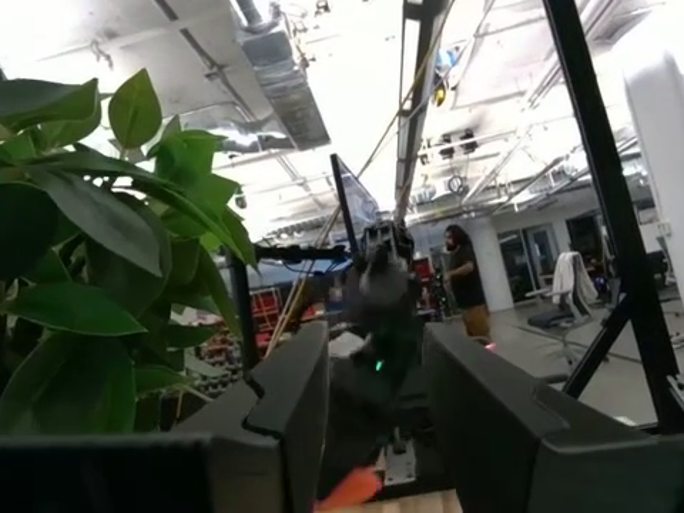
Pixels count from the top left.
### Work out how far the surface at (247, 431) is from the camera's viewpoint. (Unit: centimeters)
Its depth is about 5.8 cm.

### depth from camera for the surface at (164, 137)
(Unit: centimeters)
Roughly 17.4 cm.

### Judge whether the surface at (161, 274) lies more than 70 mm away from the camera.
yes

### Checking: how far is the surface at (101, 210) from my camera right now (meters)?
I'd say 0.115 m.

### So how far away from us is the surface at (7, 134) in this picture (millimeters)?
About 127 mm from the camera.

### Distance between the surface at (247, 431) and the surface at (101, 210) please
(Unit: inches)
approx 3.2 in

